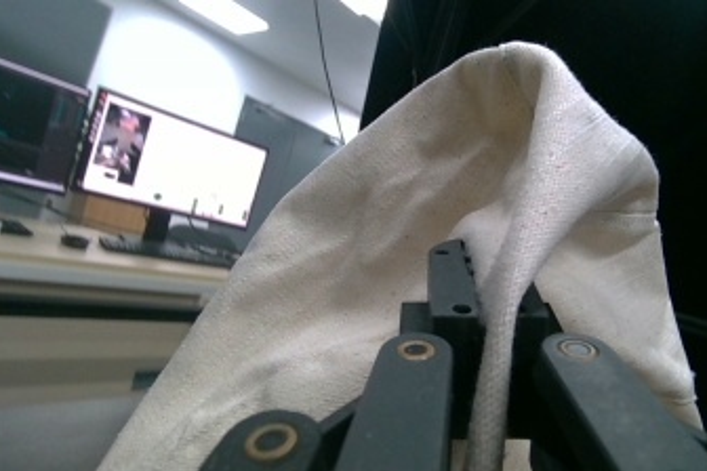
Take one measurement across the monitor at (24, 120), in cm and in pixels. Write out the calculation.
Real size ≈ 34.1 cm
Edge pixels: (12, 182), (34, 72)
Apparent size = √((34 - 12)² + (182 - 72)²) = 112 px
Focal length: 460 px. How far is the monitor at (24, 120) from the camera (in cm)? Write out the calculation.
Depth = focal length · real size / apparent size = 460 · 34.1 / 112 = 140.1 cm
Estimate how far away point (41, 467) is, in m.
1.447
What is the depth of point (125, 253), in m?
1.472
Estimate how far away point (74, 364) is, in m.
1.283
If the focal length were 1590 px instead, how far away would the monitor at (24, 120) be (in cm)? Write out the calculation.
Depth = focal length · real size / apparent size = 1590 · 34.1 / 112 = 484.1 cm
